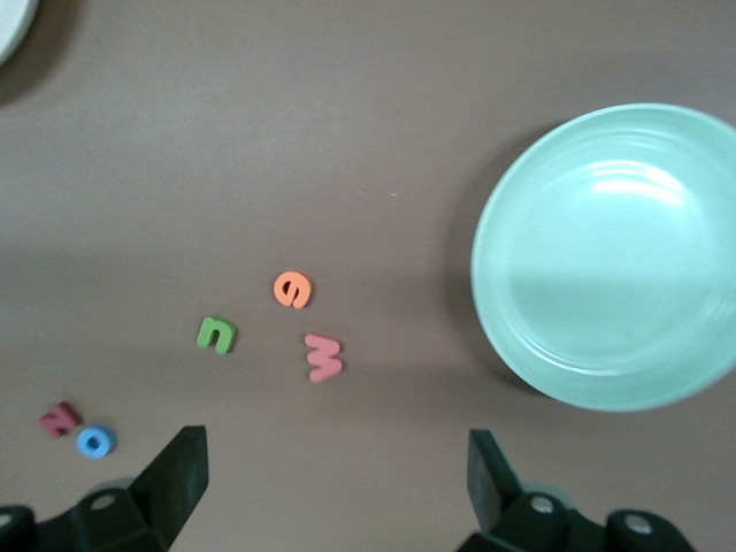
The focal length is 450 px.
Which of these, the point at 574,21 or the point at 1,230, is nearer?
the point at 574,21

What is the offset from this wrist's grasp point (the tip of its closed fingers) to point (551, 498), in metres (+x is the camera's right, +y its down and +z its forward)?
(0.054, -0.007, -0.058)

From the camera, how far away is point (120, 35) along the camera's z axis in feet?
0.974

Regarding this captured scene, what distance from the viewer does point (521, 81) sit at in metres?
0.291

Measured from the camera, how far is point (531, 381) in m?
0.299

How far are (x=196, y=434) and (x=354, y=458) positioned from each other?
0.224m

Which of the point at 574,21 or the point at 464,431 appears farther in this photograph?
the point at 464,431

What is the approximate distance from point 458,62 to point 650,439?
0.997 feet

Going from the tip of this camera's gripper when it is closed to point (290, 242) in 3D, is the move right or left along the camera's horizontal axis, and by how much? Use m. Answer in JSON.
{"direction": "left", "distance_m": 0.046}

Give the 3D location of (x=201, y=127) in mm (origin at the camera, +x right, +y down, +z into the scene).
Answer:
(-117, -104, 305)

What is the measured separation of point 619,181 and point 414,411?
214 millimetres

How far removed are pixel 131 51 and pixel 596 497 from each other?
46.5cm

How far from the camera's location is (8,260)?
1.075 feet

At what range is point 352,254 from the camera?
1.035 ft

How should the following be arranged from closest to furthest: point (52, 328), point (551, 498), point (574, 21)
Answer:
point (551, 498) → point (574, 21) → point (52, 328)

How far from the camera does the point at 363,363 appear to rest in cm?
32.9

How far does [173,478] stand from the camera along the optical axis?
0.404ft

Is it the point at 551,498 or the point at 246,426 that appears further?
the point at 246,426

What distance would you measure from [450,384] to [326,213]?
15.4 cm

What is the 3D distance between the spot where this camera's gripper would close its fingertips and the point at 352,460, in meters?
0.196

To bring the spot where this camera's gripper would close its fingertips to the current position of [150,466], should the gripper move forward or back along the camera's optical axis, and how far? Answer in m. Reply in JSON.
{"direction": "back", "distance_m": 0.041}

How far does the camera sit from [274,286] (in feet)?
1.058

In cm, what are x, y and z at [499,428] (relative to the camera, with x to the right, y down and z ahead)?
(9.6, 11.3, 33.2)

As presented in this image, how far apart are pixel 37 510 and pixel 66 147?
293mm

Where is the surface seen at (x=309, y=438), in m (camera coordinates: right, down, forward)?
(-0.047, 0.124, 0.341)

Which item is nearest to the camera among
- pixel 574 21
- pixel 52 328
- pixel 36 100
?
pixel 574 21

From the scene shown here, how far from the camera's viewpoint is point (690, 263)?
0.985 ft
